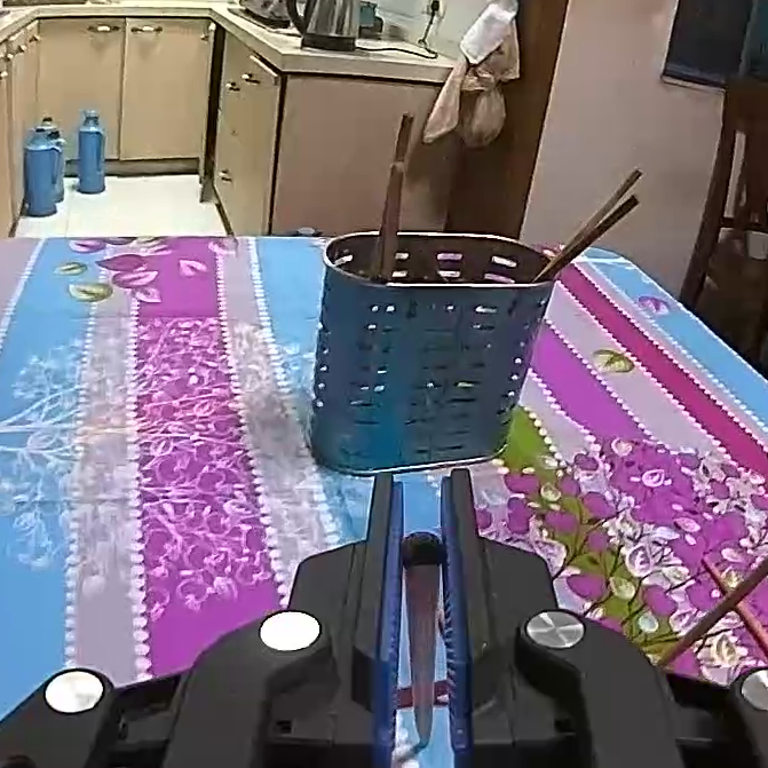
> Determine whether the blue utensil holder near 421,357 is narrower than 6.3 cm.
No.
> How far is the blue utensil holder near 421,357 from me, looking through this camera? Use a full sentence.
Measured from the camera, the blue utensil holder near 421,357 is 433 mm away.
